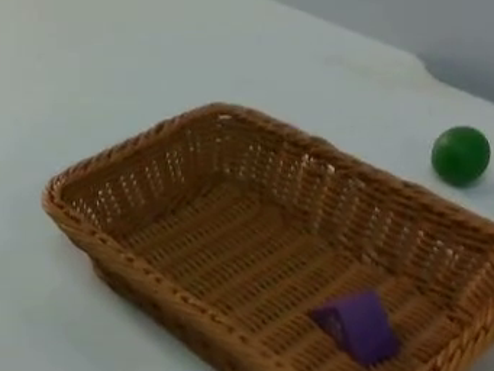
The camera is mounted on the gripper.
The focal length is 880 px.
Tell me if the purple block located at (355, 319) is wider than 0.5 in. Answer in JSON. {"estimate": true}
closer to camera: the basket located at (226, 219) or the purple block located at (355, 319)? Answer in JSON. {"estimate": "purple block"}
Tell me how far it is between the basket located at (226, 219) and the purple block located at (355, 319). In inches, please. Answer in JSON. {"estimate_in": 6.3}
